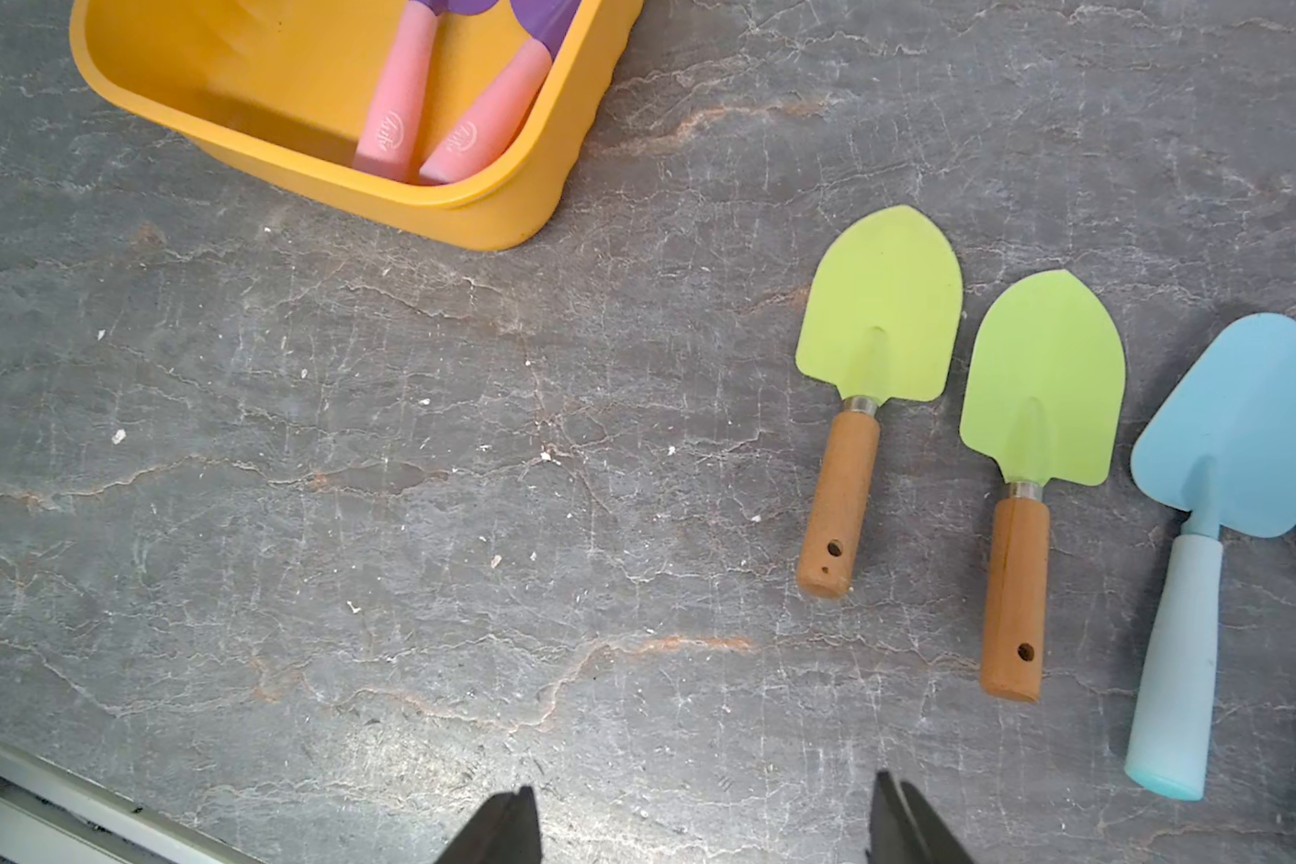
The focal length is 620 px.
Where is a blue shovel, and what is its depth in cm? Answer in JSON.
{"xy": [1222, 452], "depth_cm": 28.0}
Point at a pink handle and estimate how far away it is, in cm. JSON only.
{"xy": [389, 130], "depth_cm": 31.6}
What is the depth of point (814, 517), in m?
0.274
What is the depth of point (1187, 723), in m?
0.245
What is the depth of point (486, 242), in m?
0.312
